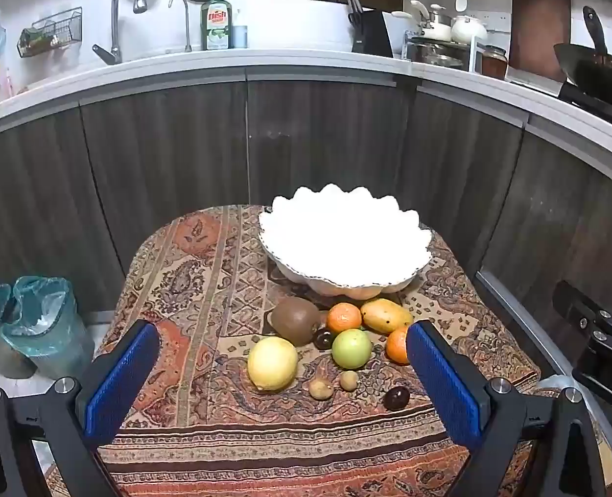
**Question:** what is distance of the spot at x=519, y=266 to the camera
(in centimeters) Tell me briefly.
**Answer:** From the viewpoint of this photo, the spot at x=519, y=266 is 49.3 cm away.

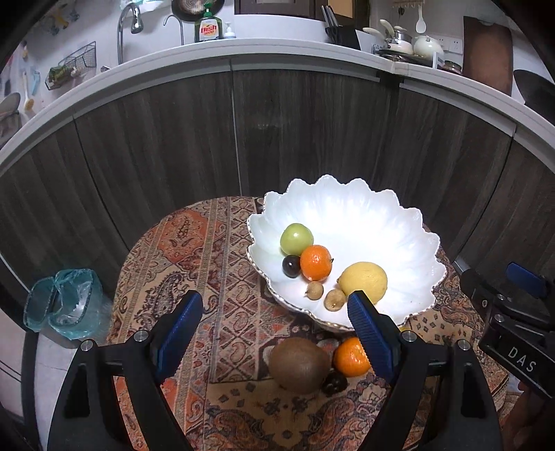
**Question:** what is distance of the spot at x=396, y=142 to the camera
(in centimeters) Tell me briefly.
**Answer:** From the viewpoint of this photo, the spot at x=396, y=142 is 49.9 cm away.

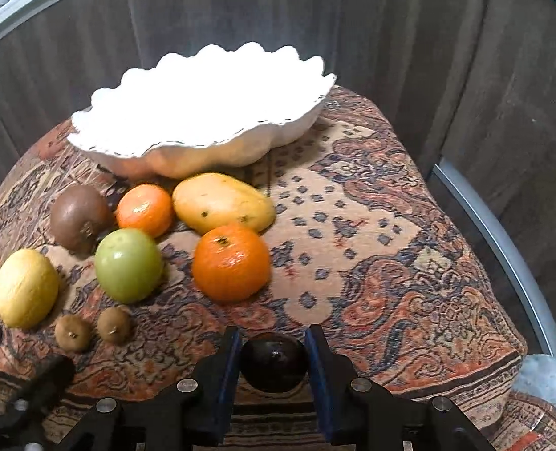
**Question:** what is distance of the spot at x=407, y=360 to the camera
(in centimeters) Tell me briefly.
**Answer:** From the viewpoint of this photo, the spot at x=407, y=360 is 13.7 cm away.

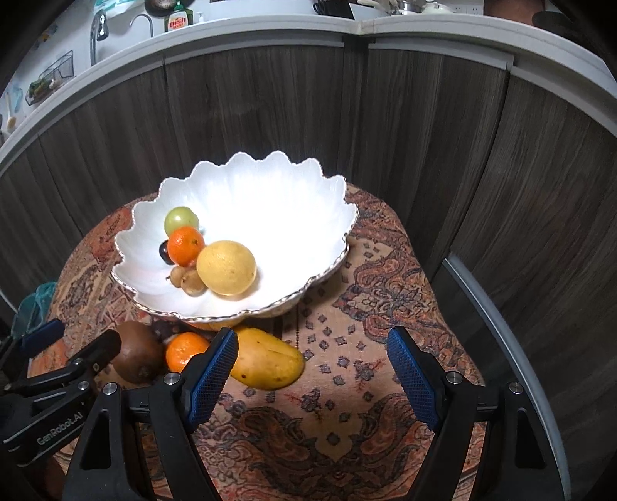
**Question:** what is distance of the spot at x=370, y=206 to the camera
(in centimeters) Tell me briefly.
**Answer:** From the viewpoint of this photo, the spot at x=370, y=206 is 35.5 cm away.

